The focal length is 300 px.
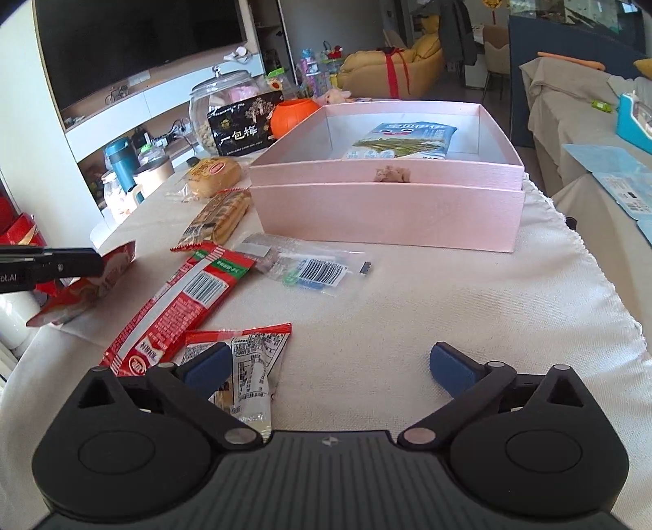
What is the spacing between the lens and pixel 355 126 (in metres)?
0.346

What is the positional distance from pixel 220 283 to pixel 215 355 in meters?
0.101

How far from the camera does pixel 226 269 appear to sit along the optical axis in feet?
0.702

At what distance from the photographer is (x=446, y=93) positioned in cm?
288.1

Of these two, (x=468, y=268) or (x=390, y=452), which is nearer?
(x=390, y=452)

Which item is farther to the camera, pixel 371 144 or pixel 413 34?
pixel 413 34

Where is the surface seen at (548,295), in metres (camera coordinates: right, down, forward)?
(0.137, 0.013, 0.155)

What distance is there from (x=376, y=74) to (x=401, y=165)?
1.823m

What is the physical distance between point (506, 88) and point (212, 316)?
12.911 ft

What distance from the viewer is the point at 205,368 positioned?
10.3cm

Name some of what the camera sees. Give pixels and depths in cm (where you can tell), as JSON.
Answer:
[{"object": "small red-and-white snack packet", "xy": [249, 367], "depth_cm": 15.0}, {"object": "clear barcode packet", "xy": [314, 269]}]

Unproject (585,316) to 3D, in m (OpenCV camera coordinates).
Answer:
(0.155, 0.025, 0.135)

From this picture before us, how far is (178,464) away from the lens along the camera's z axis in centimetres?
4.2

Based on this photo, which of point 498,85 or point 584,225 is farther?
point 498,85

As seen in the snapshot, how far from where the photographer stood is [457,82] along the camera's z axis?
335.4 cm

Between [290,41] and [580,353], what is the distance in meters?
3.533

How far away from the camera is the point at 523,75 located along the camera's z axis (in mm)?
1237

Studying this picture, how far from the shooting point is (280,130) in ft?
2.436
